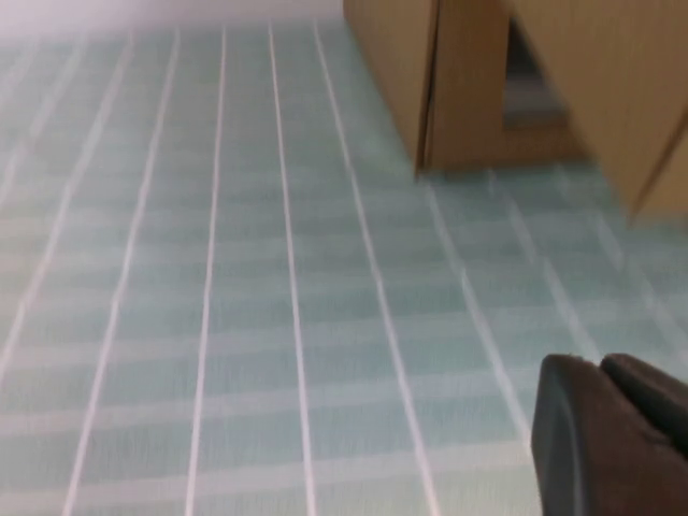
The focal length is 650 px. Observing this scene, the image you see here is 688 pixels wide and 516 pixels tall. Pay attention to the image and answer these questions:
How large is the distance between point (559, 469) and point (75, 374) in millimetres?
264

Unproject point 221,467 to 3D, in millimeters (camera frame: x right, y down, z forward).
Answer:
(-48, 83, 271)

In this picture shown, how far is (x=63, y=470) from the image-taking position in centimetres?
27.0

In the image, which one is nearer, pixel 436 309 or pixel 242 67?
pixel 436 309

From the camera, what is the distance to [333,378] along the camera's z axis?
0.310 metres

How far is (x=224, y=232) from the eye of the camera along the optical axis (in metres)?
0.404

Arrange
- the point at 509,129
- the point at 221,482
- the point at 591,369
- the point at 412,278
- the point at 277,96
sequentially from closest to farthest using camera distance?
the point at 591,369 < the point at 221,482 < the point at 412,278 < the point at 509,129 < the point at 277,96

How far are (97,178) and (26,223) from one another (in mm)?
61

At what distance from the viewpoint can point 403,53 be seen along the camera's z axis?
0.468 m

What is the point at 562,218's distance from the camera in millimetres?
414

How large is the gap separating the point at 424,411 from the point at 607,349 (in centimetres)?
10.2

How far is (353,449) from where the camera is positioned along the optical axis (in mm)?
278

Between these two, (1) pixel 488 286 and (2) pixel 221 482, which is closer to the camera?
(2) pixel 221 482

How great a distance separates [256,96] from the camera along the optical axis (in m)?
0.563

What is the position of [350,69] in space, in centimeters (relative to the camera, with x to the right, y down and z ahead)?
(1.3, -18.5, 61.1)

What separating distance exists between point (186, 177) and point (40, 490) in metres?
0.245

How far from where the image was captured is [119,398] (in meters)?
0.301

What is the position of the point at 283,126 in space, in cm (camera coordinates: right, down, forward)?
(-4.3, -11.2, 51.8)

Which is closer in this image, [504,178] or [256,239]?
[256,239]

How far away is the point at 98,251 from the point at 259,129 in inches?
7.02

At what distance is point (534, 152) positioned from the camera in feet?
1.472

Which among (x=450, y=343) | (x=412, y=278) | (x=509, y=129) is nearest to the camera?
(x=450, y=343)

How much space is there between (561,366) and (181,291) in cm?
27.7
